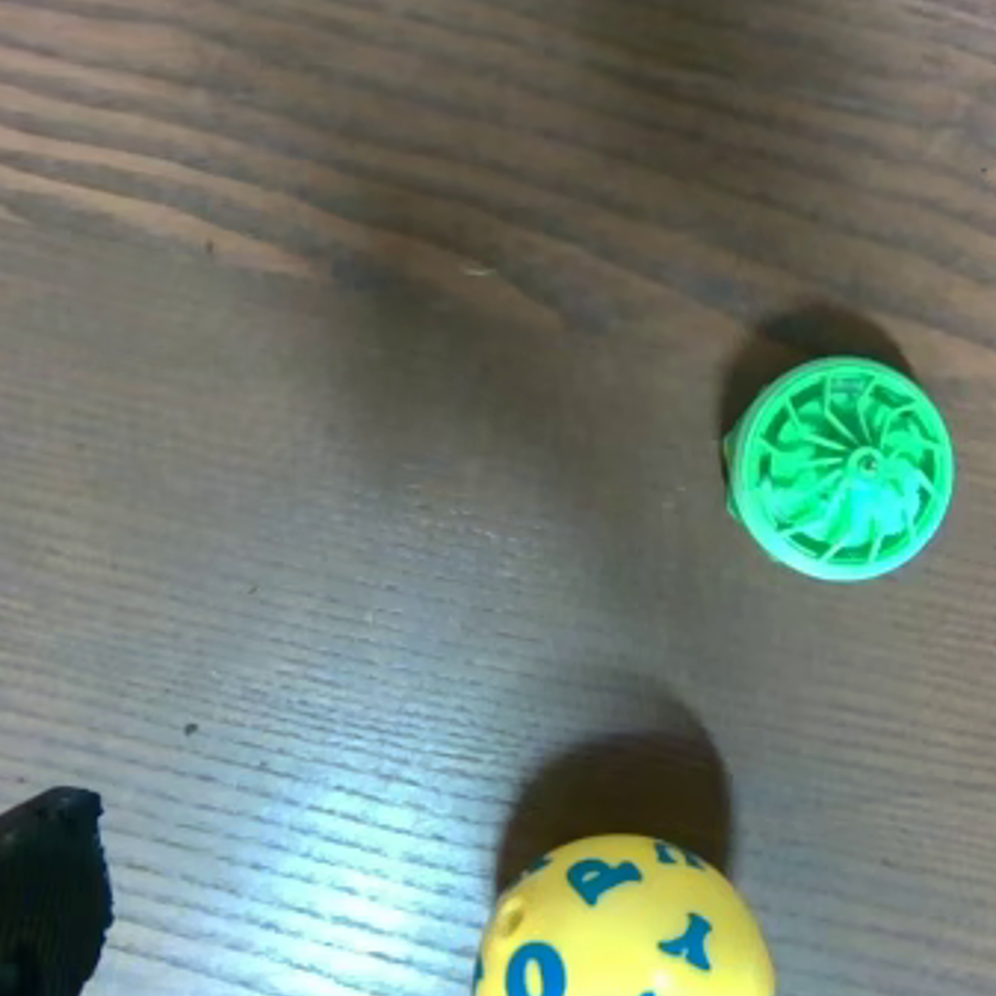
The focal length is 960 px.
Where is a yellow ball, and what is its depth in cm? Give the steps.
Pixel: (619, 950)
Endpoints: (486, 935), (761, 935)
Size in pixels = 761 - 486 = 275 px
True size ~ 5.8 cm
Distance = focal length * true size / size in pixels = 960 * 5.8 / 275 = 20.2 cm
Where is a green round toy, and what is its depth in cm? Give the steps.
Pixel: (834, 444)
Endpoints: (764, 390), (921, 547)
Size in pixels = sqrt((921 - 764)**2 + (547 - 390)**2) = 222 px
True size ~ 5.2 cm
Distance = focal length * true size / size in pixels = 960 * 5.2 / 222 = 22.5 cm
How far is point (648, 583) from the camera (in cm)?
24.5
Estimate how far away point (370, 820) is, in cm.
24.2
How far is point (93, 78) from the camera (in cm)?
23.6
